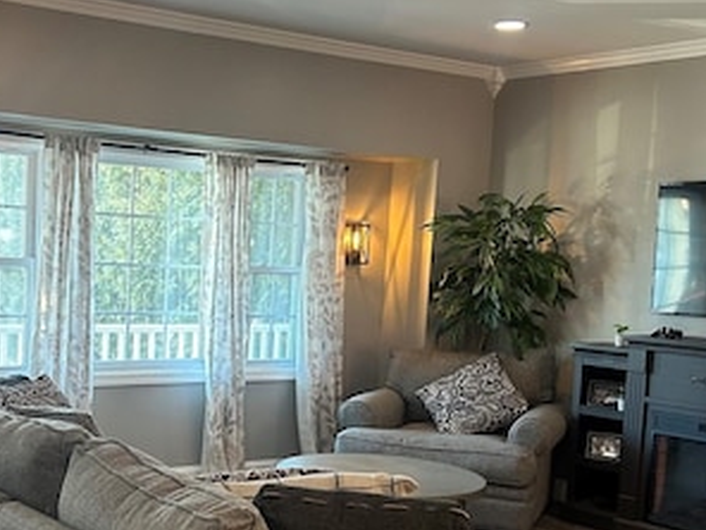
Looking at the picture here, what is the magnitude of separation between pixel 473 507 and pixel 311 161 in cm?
240

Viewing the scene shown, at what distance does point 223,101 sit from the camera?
6.06 metres

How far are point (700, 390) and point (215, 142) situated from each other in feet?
9.51

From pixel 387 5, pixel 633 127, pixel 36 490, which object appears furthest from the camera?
pixel 633 127

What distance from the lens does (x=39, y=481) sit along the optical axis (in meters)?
2.97

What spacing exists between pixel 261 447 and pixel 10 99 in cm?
278

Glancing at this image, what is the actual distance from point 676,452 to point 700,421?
0.85ft

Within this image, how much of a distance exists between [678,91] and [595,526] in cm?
243

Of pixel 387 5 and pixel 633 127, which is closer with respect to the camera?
pixel 387 5

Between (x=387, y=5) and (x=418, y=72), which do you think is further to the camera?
(x=418, y=72)

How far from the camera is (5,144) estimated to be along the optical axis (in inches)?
223

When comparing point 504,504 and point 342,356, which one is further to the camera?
point 342,356

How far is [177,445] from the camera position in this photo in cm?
652

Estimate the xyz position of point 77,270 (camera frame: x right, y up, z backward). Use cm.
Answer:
(-149, -3, -587)

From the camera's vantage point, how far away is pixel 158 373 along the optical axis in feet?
21.1

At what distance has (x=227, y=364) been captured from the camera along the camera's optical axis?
257 inches

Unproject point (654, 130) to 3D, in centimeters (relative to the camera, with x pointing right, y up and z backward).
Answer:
(167, 74, -657)

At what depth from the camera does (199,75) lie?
5.96 meters

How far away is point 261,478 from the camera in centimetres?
336

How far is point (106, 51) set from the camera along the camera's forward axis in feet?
18.4

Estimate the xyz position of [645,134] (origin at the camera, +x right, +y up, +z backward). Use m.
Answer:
(1.63, 0.72, -6.61)

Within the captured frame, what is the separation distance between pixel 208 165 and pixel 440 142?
1529mm

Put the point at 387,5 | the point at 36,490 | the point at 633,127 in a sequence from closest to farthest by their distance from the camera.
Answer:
the point at 36,490
the point at 387,5
the point at 633,127
